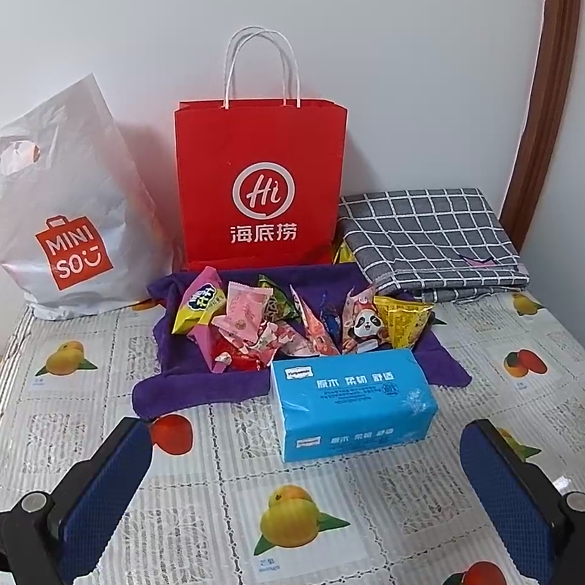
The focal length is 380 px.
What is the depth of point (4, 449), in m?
0.304
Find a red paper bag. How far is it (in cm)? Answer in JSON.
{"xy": [259, 166], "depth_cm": 46.8}
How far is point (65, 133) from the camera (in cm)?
31.8
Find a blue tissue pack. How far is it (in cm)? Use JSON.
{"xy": [351, 402], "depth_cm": 34.3}
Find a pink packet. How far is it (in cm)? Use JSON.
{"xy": [245, 302], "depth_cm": 42.7}
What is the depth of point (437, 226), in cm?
66.0
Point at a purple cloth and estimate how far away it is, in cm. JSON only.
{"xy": [184, 382], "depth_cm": 37.8}
